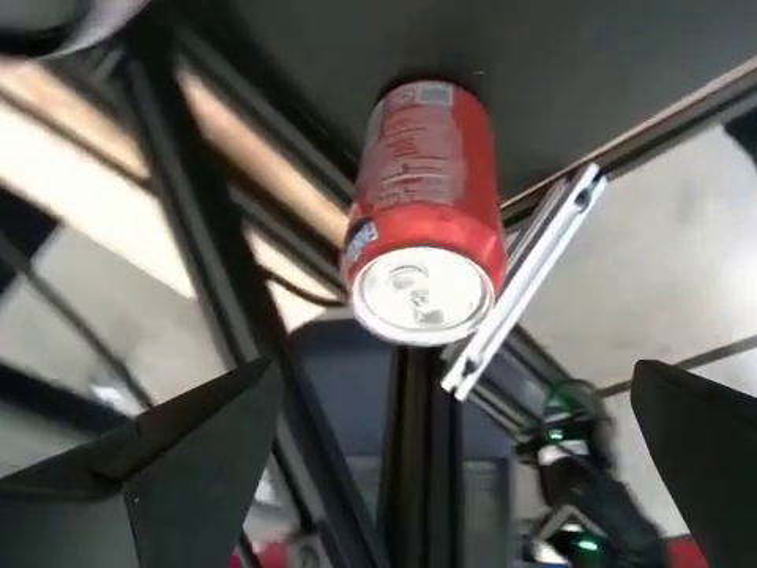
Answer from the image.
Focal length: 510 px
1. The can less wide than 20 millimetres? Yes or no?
no
